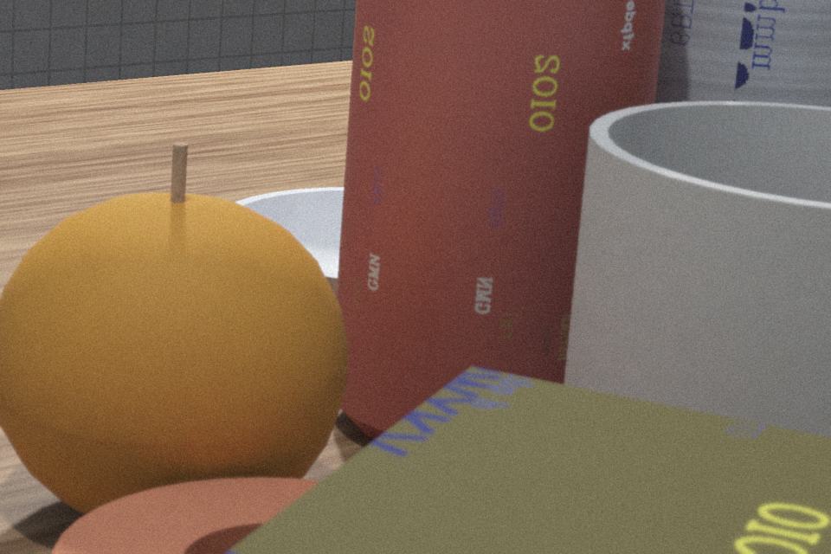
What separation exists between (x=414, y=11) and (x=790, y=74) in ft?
0.281

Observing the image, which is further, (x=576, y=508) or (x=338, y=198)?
(x=338, y=198)

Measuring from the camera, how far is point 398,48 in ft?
1.313

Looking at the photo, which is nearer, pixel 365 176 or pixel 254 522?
pixel 254 522

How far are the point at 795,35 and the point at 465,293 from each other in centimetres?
8.9

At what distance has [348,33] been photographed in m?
1.022

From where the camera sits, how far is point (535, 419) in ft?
0.869

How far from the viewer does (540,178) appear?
399mm

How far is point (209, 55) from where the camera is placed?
0.969 m

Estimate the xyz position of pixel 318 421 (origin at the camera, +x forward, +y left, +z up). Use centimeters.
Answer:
(36.5, 1.7, -2.5)

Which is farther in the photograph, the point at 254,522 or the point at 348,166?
the point at 348,166

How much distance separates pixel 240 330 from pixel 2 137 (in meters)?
0.332

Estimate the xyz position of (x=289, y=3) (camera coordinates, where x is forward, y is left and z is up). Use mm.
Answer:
(993, 58, 127)

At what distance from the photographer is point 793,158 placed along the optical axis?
15.48 inches

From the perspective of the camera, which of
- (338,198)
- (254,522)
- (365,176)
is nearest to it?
(254,522)

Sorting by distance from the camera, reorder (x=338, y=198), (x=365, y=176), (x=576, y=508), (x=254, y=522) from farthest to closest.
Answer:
(x=338, y=198) → (x=365, y=176) → (x=254, y=522) → (x=576, y=508)

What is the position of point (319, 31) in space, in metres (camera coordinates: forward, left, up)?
(1.010, 0.045, 0.116)

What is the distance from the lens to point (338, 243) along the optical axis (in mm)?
545

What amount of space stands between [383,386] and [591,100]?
6.9cm

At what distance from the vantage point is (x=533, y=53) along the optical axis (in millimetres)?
392

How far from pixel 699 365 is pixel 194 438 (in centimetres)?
8.4

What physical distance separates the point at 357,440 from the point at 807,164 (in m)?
0.106

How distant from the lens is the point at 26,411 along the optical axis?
0.357 metres
